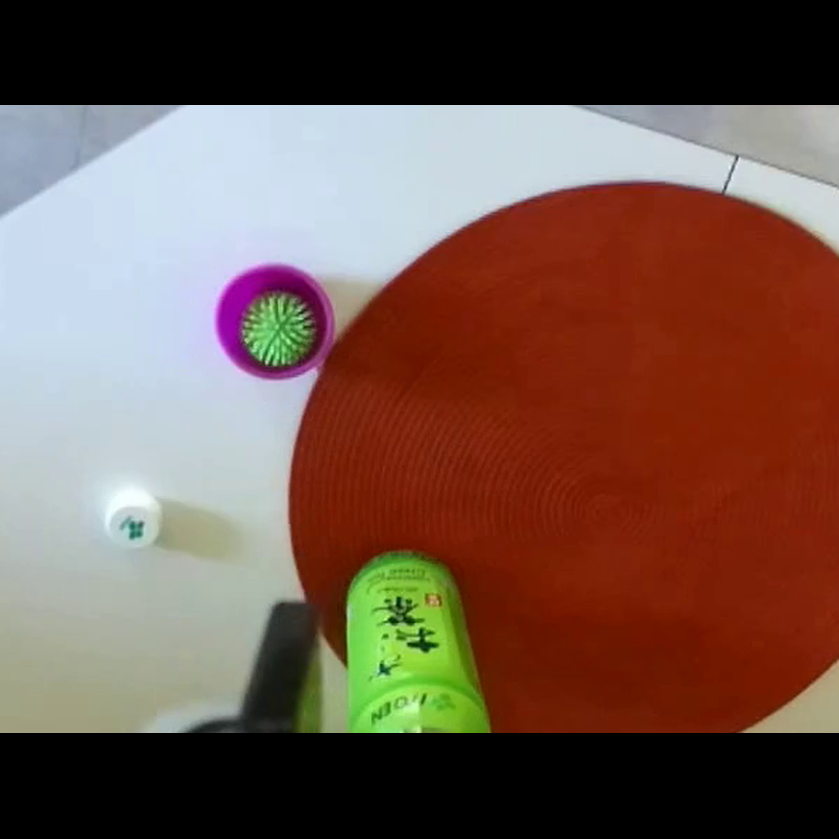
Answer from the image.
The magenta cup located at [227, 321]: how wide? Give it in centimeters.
6.0 centimetres.
